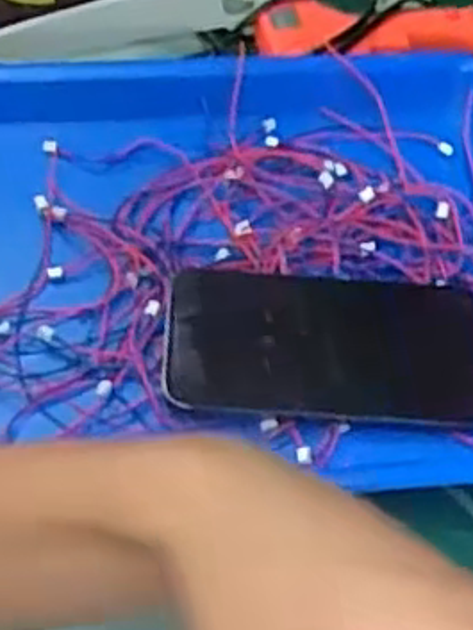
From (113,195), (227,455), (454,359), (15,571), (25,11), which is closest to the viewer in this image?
(227,455)

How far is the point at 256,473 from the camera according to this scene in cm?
25.5

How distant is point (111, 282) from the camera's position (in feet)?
1.696

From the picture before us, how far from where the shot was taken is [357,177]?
55.9cm

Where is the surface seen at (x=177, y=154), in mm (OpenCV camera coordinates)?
(-30, -82, 556)

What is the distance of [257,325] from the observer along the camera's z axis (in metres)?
0.499

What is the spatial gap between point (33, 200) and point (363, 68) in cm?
19.3

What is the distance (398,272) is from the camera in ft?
1.749

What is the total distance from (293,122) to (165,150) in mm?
76

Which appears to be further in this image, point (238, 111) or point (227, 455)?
point (238, 111)

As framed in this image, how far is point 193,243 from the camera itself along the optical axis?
0.532m

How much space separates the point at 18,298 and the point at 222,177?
0.121 metres

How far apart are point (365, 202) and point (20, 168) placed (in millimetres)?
174

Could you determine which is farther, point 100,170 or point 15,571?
point 100,170

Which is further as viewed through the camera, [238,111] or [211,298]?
[238,111]

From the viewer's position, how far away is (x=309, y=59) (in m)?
0.580

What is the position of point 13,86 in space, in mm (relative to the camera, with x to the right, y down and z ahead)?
(-115, -118, 559)

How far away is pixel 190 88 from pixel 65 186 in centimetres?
8.9

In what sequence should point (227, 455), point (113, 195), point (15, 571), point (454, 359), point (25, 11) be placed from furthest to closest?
1. point (25, 11)
2. point (113, 195)
3. point (454, 359)
4. point (15, 571)
5. point (227, 455)

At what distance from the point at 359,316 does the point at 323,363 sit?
0.028 metres

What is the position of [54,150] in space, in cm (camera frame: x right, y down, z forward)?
(-9.4, -8.5, 56.1)

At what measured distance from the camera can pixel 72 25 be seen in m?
0.629

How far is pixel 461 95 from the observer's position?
588 millimetres
